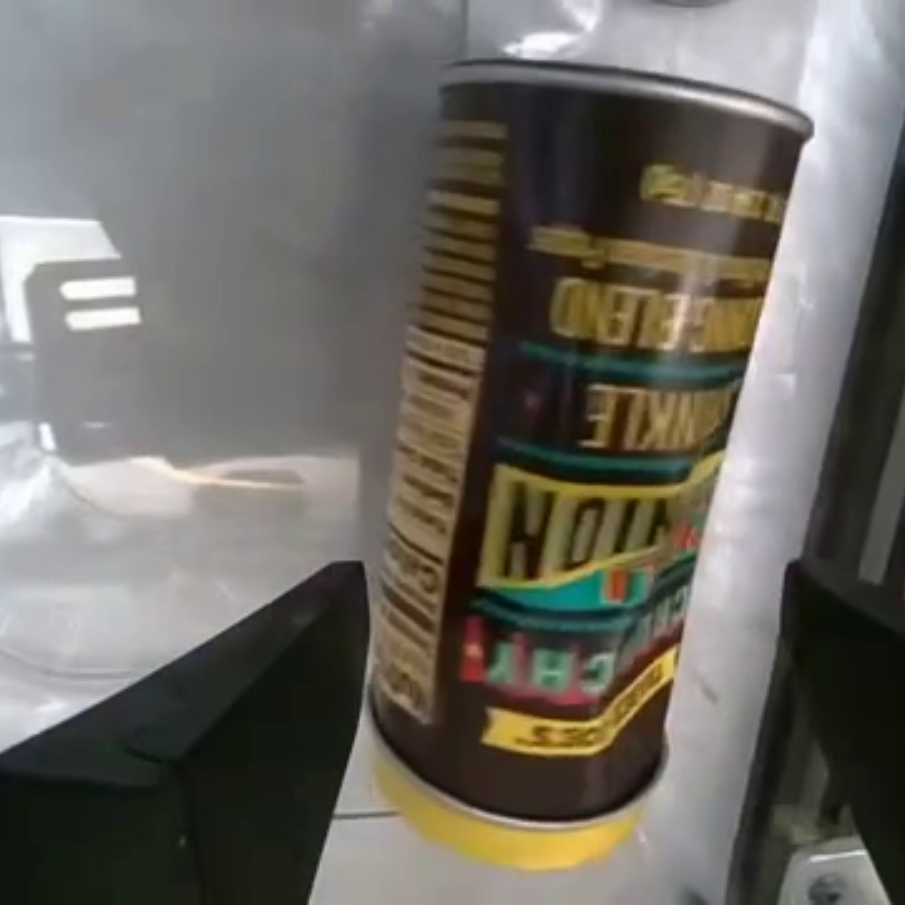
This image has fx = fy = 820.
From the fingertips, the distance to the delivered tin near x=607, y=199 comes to 5cm.
